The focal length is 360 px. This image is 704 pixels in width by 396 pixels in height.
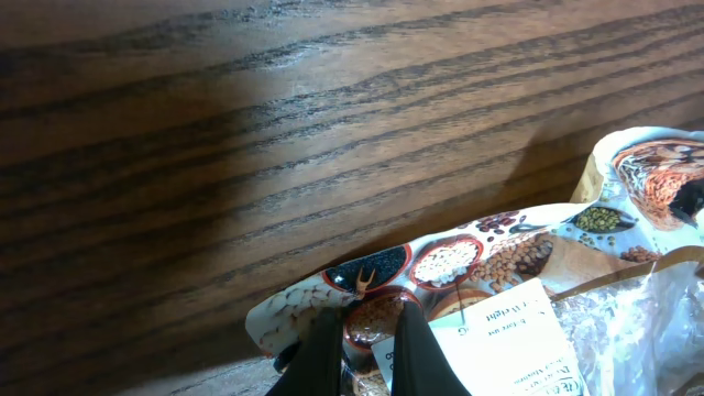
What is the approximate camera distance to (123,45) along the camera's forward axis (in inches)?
2.61

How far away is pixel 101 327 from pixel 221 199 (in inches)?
1.47

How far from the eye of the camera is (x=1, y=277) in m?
0.068

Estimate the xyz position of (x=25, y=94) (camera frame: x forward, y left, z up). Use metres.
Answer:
(0.063, 0.058, 0.019)

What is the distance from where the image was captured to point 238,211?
8.1 cm

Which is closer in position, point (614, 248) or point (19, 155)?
point (19, 155)

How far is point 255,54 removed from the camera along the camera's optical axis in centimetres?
7.5

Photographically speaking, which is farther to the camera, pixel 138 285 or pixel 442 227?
pixel 442 227

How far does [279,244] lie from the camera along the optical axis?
3.42 inches

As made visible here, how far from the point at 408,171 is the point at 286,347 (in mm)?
56

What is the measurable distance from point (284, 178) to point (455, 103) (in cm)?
5.0

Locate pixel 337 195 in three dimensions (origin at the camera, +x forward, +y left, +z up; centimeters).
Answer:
(9.0, 0.4, 0.1)

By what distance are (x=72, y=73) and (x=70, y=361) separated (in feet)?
0.195

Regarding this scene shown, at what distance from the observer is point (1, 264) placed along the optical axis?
0.220 feet

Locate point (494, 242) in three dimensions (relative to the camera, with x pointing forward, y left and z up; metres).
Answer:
(0.104, -0.041, -0.013)

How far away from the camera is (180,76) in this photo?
0.071m

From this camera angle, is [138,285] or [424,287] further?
[424,287]

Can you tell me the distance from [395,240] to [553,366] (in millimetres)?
60

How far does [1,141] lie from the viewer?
63mm

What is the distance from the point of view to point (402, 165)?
95 mm

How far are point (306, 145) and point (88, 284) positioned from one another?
0.178 ft
